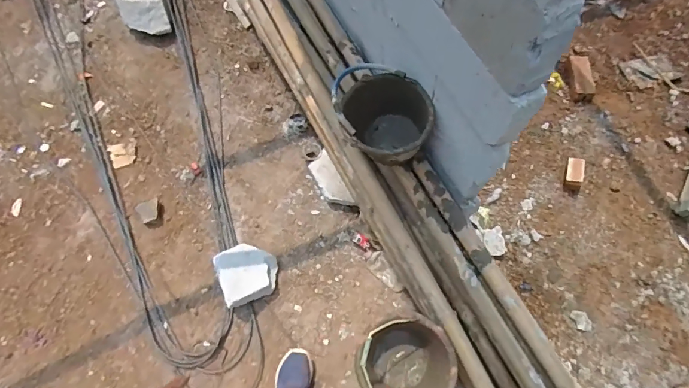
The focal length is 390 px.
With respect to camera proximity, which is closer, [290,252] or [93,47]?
[290,252]

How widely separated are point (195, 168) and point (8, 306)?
0.782 metres

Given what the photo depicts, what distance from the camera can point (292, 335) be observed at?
137.2cm

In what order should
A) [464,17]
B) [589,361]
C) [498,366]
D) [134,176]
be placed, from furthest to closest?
[134,176] → [589,361] → [498,366] → [464,17]

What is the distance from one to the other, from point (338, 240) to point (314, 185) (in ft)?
0.767

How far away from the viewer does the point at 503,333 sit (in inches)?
42.26

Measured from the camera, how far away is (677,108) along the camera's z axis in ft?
4.992

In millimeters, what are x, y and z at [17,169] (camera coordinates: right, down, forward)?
(-1306, -99, 1637)

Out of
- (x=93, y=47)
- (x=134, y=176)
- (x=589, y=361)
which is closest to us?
(x=589, y=361)

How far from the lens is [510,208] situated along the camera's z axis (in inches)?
58.13

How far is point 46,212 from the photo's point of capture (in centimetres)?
158.2

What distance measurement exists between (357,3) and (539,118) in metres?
0.853

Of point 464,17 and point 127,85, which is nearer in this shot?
point 464,17

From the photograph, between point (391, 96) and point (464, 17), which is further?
point (391, 96)

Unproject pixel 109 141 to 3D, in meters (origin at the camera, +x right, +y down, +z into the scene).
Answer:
(-0.974, -0.222, 1.680)

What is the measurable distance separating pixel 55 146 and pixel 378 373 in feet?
5.118

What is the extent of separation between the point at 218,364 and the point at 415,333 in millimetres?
662

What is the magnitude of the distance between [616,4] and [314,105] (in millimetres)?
1448

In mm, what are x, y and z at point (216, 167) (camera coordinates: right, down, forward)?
(-511, -108, 1606)

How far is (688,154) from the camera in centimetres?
142.9

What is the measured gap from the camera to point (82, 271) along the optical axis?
58.28 inches

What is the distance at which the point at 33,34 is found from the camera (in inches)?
75.26

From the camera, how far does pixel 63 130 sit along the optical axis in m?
1.694
